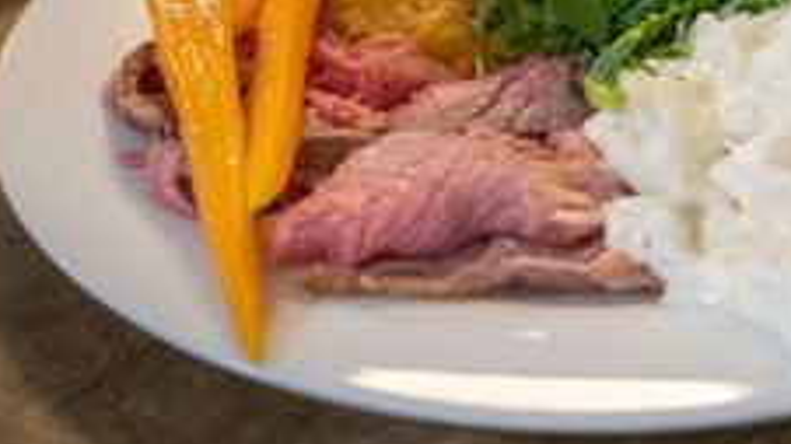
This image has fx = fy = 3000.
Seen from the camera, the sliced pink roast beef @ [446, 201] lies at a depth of 63 cm.
